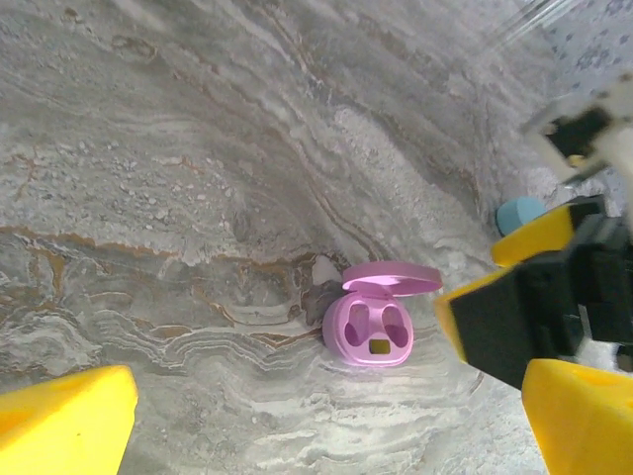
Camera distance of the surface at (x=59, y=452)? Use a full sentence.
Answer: The camera sees the surface at (x=59, y=452) at a depth of 6.9 centimetres.
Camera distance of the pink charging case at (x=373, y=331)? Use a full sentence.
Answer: The camera sees the pink charging case at (x=373, y=331) at a depth of 21.6 centimetres.
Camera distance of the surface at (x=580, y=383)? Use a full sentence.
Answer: The camera sees the surface at (x=580, y=383) at a depth of 7.4 centimetres.
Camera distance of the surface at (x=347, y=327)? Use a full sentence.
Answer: The camera sees the surface at (x=347, y=327) at a depth of 21.1 centimetres.
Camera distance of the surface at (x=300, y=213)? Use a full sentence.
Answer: The camera sees the surface at (x=300, y=213) at a depth of 23.5 centimetres.
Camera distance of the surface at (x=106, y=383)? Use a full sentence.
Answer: The camera sees the surface at (x=106, y=383) at a depth of 8.2 centimetres.
